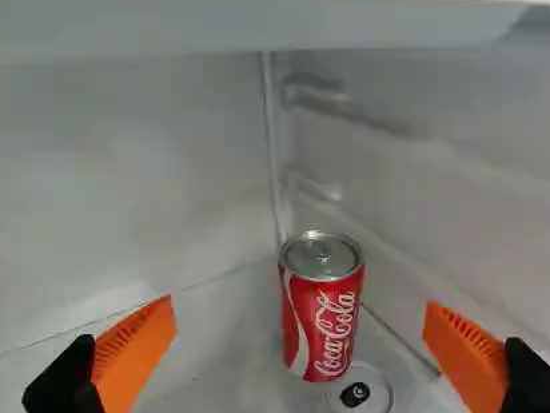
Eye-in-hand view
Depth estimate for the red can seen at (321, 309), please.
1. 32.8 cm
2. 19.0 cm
2
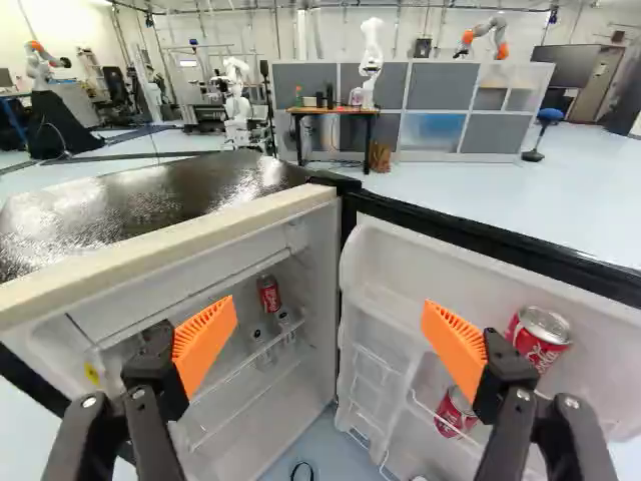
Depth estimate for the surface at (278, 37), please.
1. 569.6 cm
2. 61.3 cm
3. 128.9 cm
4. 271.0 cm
1
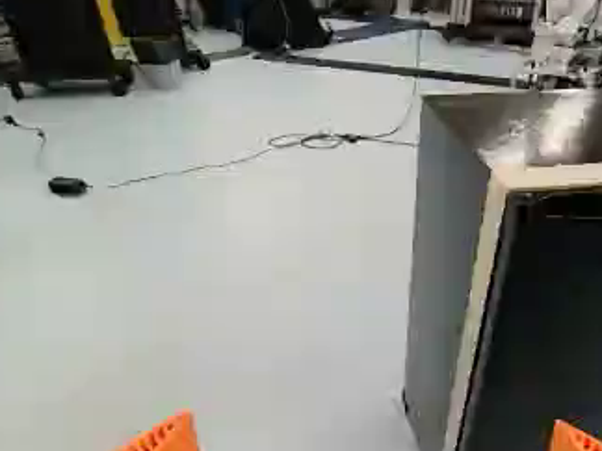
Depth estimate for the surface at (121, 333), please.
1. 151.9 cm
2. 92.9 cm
1
